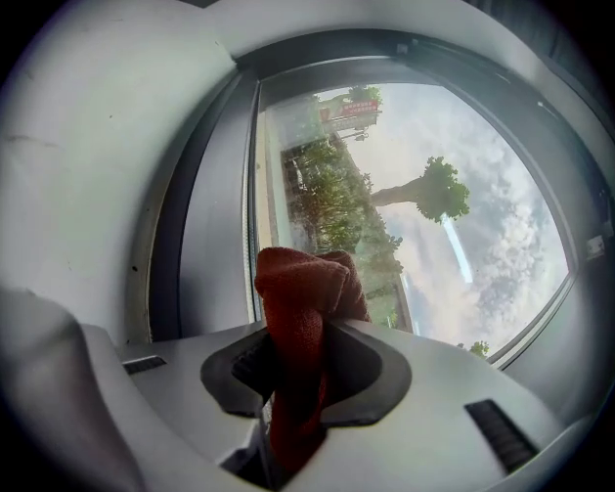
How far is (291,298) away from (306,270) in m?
0.02

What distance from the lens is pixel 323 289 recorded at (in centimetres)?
8.1

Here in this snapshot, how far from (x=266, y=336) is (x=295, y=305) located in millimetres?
26

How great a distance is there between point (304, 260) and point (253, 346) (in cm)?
5.6

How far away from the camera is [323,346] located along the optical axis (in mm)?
78

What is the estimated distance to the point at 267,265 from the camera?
8.9 cm

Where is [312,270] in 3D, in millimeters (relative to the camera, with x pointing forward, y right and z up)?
(83, 3, -14)

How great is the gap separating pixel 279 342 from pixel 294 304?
0.02 meters

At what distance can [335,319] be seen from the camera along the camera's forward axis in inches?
3.30

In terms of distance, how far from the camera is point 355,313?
0.284 feet

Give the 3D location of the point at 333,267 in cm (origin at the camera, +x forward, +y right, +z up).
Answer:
(8.5, 1.5, -1.3)

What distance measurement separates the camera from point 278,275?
82mm

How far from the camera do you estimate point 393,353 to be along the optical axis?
0.05m

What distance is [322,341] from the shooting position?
3.10 inches

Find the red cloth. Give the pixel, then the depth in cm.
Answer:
(308,286), 8.1 cm
